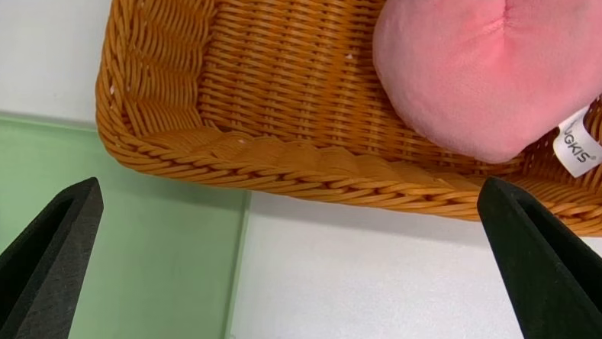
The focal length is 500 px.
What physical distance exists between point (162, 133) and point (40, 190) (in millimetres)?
125

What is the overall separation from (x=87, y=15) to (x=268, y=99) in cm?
15.3

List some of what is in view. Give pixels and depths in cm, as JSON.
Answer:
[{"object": "tray", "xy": [135, 243], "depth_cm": 33.5}, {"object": "peach", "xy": [498, 43], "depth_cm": 25.9}]

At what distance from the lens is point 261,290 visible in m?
0.33

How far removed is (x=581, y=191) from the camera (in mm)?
280

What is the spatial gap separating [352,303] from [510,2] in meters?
0.20

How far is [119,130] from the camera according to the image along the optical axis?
0.26 meters

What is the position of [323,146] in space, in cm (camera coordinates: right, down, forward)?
(1.4, -1.5, 33.7)

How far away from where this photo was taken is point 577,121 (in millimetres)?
293

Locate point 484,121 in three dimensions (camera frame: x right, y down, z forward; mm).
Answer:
(93, -24, 269)

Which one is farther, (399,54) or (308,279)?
(308,279)

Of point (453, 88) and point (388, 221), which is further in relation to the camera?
point (388, 221)

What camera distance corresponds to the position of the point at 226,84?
0.34 meters

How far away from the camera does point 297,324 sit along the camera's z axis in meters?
0.33

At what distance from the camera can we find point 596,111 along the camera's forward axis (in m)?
0.30

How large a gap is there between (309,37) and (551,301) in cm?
28.7

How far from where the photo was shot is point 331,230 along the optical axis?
342mm
